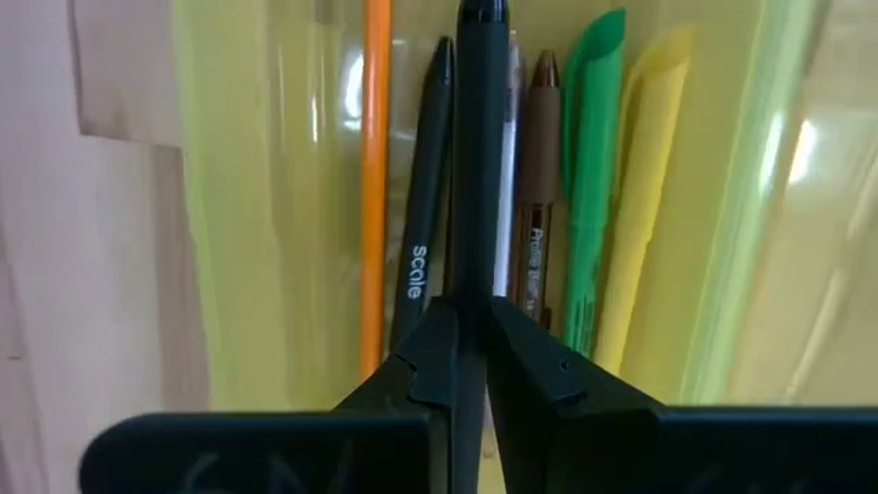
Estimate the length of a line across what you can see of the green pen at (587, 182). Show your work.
True span ≈ 1.4 cm
Endpoints: (563, 180), (611, 184)
Apparent span = √((611 - 563)² + (184 - 180)²) = 48 px
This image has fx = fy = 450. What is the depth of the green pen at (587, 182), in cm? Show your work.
Depth = focal length · true span / apparent span = 450 · 1.4 / 48 = 13.1 cm
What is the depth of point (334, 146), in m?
0.148
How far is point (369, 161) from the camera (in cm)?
14.3
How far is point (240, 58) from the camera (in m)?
0.142
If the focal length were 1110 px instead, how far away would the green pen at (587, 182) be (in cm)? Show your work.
Depth = focal length · true span / apparent span = 1110 · 1.4 / 48 = 32.4 cm
